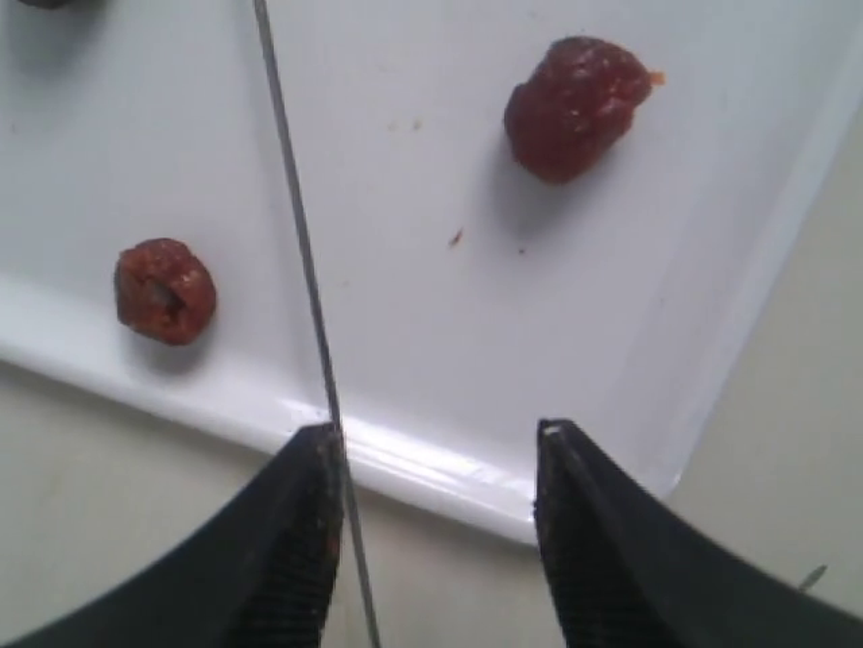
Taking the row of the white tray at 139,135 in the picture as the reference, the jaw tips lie below it.
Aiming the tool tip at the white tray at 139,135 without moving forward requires 7 cm left and 5 cm up.
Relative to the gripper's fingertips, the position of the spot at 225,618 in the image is lower.
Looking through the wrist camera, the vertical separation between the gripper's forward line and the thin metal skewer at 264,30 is 7 cm up.
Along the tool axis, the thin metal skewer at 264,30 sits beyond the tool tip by 6 cm.
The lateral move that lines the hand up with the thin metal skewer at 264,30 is 4 cm left.
